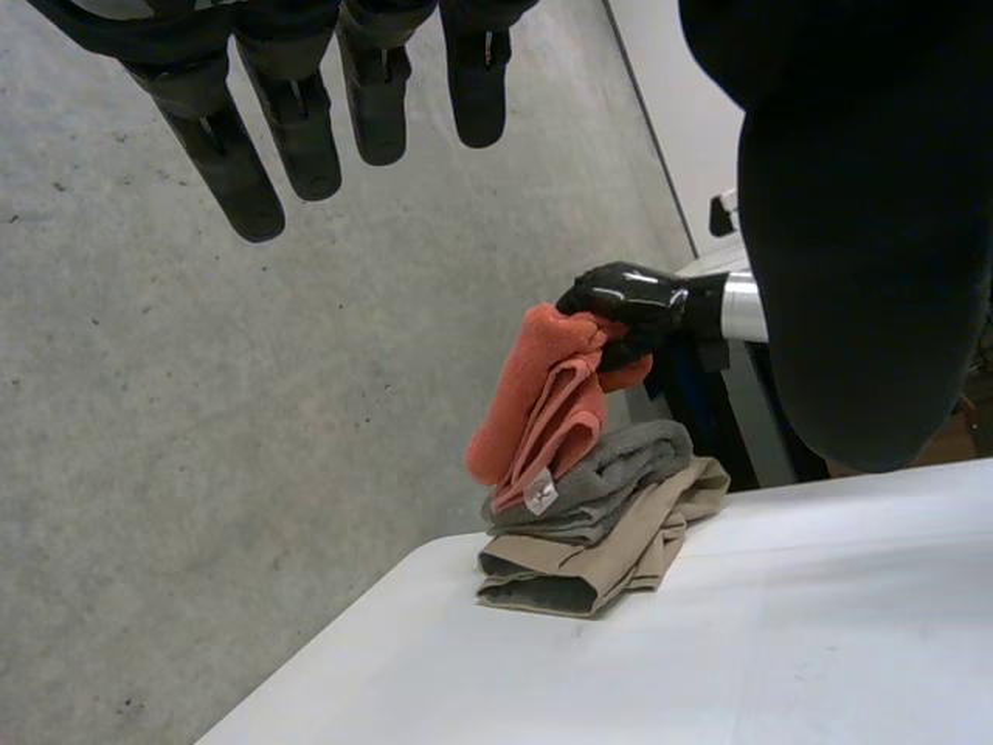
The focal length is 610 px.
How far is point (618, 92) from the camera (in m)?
2.374
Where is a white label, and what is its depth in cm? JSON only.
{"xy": [539, 492], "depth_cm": 58.7}
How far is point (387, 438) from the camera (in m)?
0.951
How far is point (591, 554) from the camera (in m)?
0.566
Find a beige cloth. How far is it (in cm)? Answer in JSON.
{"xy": [539, 575], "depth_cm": 62.4}
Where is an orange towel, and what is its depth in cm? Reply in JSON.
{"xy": [546, 415], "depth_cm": 56.3}
